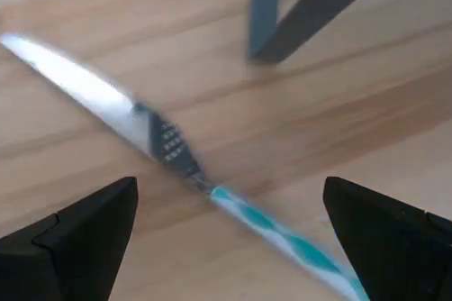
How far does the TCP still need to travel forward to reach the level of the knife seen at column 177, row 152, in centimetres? Approx. 2.4 centimetres.
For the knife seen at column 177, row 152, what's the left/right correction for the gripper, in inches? Left 0.9 inches.
